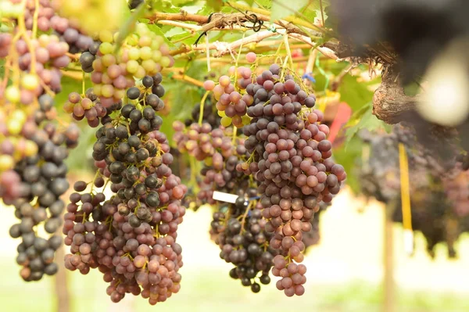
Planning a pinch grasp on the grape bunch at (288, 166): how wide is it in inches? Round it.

6

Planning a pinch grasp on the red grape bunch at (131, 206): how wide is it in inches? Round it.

6

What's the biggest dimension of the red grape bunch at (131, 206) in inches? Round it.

13

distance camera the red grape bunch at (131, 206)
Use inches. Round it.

45

